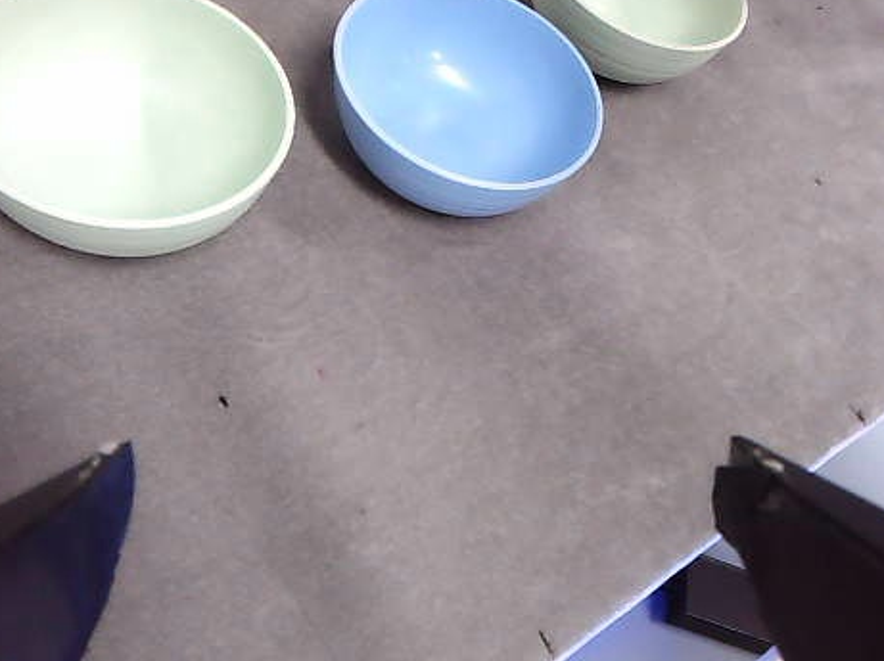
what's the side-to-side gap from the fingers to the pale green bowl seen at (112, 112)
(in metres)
left: 0.147 m
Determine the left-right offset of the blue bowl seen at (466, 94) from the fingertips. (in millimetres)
right: 20 mm
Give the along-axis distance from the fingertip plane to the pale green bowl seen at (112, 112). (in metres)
0.293 m
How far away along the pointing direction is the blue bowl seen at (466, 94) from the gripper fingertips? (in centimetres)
37.0 cm
